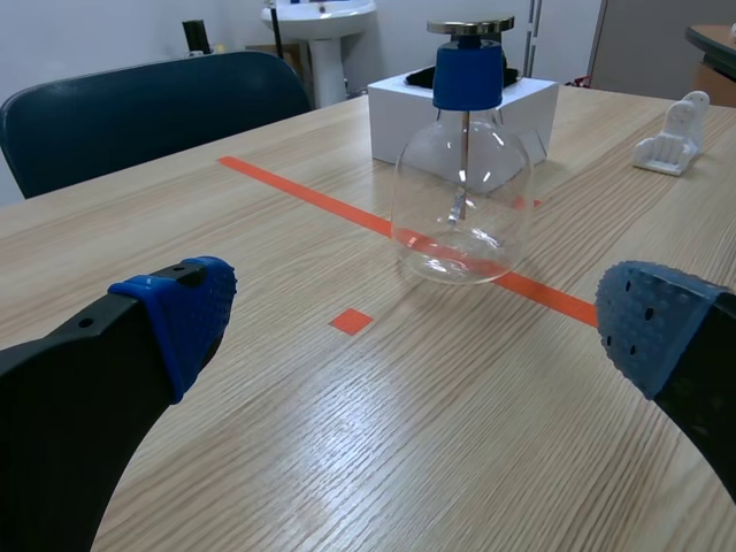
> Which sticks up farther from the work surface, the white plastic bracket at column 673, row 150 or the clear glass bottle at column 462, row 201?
clear glass bottle
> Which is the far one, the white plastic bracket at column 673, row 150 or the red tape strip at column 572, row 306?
white plastic bracket
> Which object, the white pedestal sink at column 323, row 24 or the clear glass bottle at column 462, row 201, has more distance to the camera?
white pedestal sink
